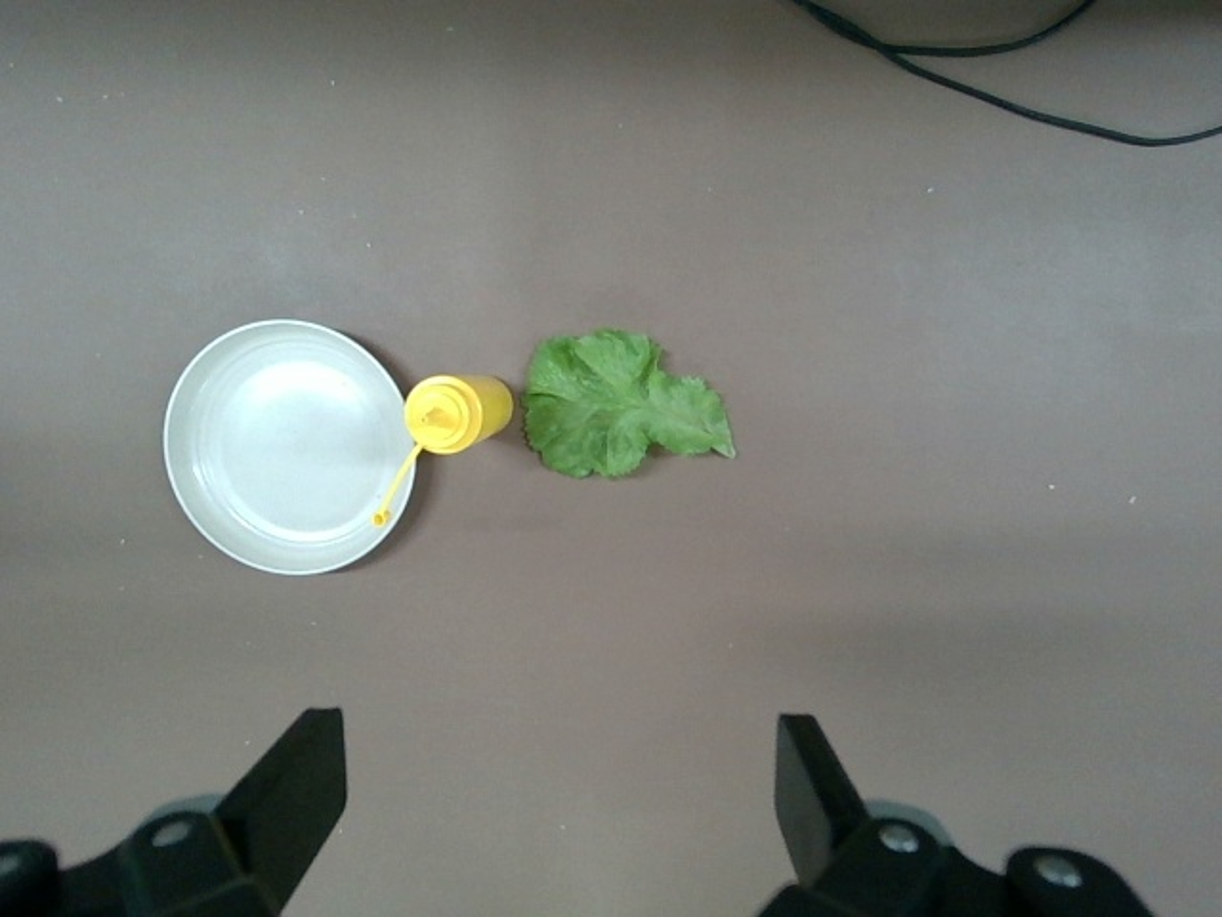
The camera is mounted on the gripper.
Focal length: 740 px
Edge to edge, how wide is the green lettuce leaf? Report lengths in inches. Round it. 6
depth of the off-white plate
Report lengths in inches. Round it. 23
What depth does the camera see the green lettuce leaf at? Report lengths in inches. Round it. 22
